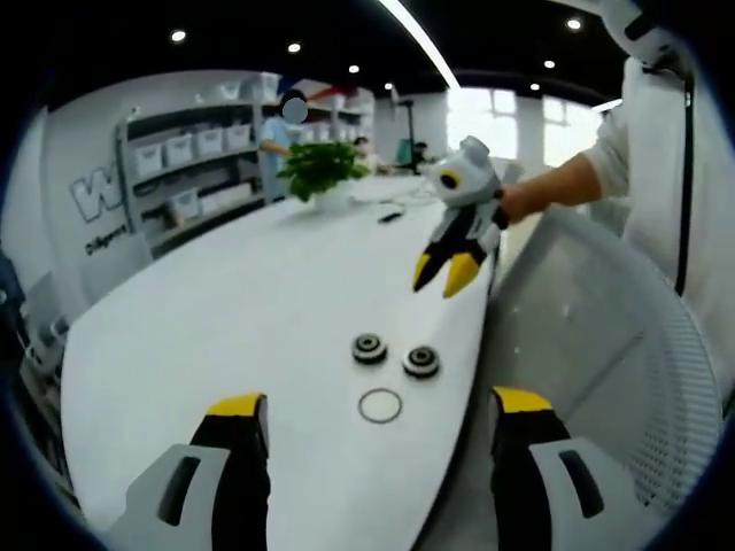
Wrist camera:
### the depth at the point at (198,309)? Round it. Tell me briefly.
Somewhere near 16 in.

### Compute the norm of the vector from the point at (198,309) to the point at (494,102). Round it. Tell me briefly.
Around 222 in.

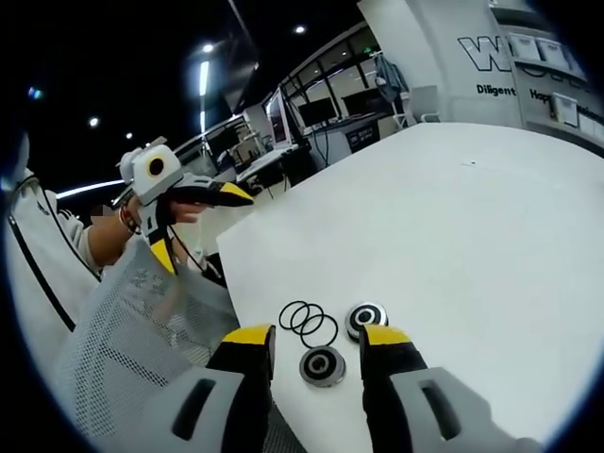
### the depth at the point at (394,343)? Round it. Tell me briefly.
Somewhere near 3 in.

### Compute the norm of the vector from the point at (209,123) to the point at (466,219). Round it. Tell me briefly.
Around 224 in.

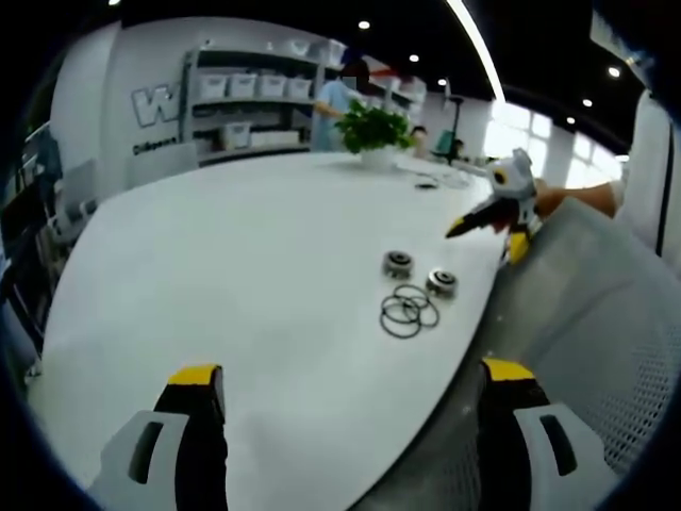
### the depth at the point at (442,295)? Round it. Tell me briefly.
Somewhere near 10 in.

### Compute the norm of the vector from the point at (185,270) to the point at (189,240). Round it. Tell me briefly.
Around 4 in.

